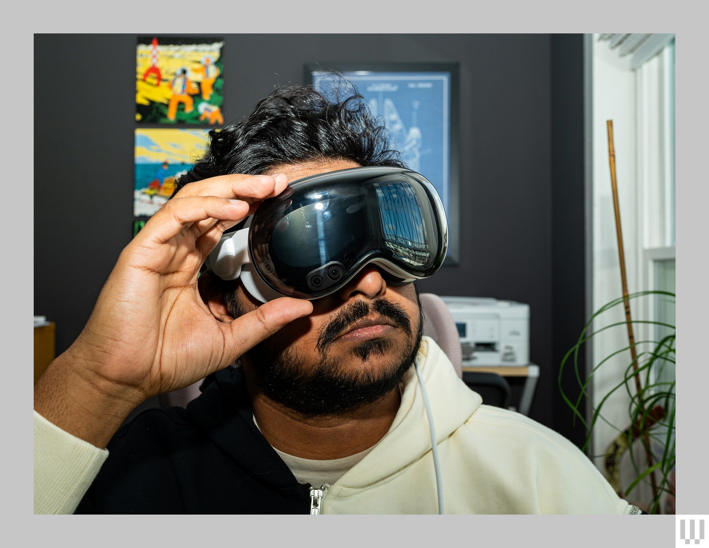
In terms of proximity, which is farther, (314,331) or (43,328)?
(43,328)

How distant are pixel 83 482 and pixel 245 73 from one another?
292 centimetres

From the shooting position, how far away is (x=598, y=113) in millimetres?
2430

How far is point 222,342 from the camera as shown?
2.79 ft

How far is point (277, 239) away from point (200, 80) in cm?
265

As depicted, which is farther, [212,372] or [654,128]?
[654,128]

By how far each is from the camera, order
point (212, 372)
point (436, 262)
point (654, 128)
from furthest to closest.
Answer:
1. point (654, 128)
2. point (436, 262)
3. point (212, 372)

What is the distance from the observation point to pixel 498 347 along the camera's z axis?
102 inches

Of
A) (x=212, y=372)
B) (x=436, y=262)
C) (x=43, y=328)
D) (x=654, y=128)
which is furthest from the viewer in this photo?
(x=43, y=328)

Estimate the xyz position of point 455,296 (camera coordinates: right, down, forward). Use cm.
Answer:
(62, 14, 319)

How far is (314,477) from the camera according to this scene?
1.06m

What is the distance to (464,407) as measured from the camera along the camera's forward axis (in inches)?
42.1

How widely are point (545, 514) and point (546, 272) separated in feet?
7.90

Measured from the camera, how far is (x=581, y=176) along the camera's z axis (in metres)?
2.60

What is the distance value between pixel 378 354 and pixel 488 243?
236cm

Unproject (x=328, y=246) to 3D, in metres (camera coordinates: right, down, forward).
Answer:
(-0.04, -0.05, 0.88)

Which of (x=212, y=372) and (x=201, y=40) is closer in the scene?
(x=212, y=372)

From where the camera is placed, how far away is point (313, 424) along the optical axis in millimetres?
1063

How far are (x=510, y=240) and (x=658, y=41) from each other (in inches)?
50.8

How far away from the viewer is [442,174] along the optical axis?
312 cm

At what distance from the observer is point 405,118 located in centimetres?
311

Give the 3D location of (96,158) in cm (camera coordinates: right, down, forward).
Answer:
(-158, -71, 318)

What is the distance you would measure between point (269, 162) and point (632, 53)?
2103mm
